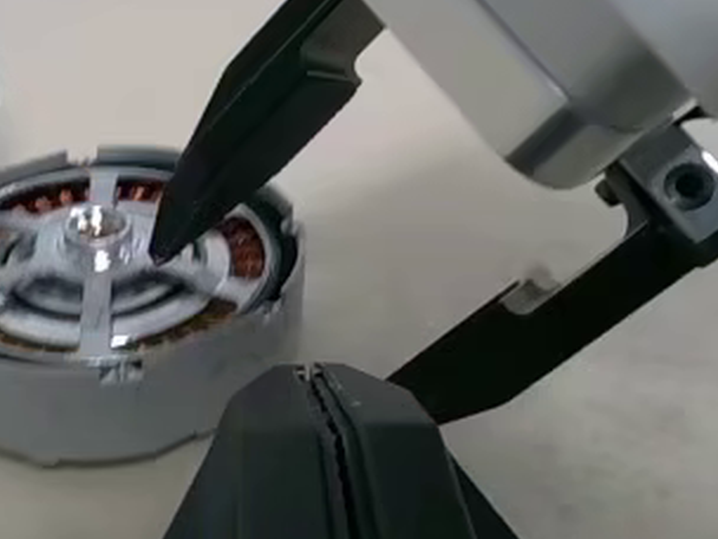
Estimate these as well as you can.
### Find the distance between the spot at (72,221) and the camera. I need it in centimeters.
Around 21.7 cm.

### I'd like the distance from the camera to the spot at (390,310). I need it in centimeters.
Around 23.8 cm.

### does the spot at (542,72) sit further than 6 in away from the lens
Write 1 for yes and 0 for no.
0

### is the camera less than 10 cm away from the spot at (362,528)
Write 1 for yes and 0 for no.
1

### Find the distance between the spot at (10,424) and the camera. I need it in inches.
Around 7.1 in.

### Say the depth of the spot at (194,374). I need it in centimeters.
Around 18.6 cm.

